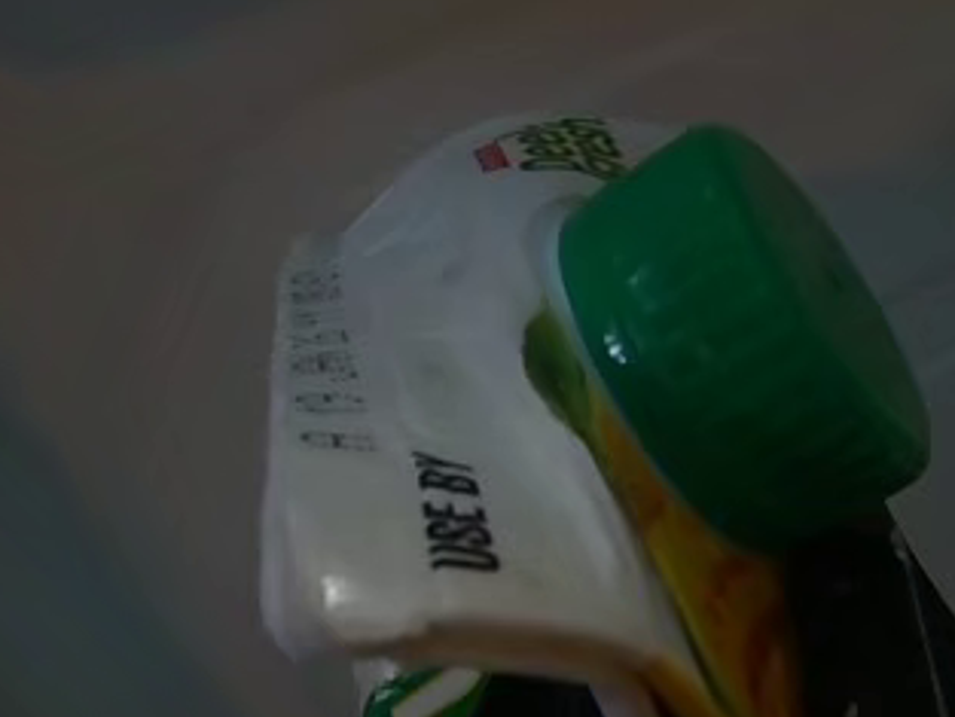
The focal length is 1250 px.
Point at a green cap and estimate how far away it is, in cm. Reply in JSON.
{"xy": [736, 337], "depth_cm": 6.7}
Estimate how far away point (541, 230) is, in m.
0.08
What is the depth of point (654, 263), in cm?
6.9
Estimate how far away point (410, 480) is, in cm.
6.1
